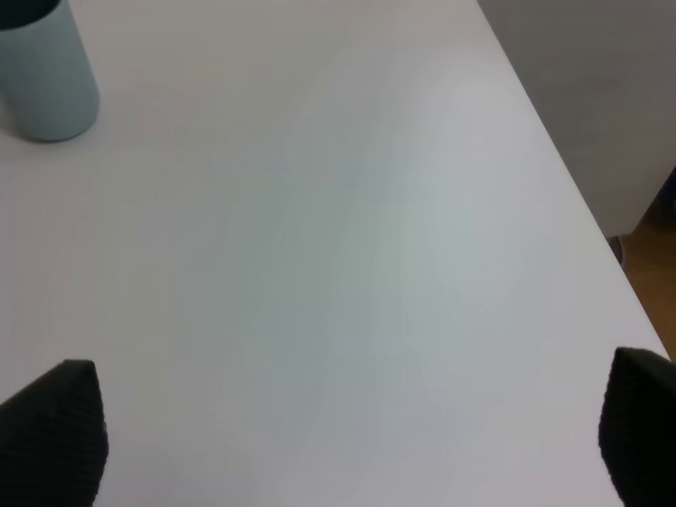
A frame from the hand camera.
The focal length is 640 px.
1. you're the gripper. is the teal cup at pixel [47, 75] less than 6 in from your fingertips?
No
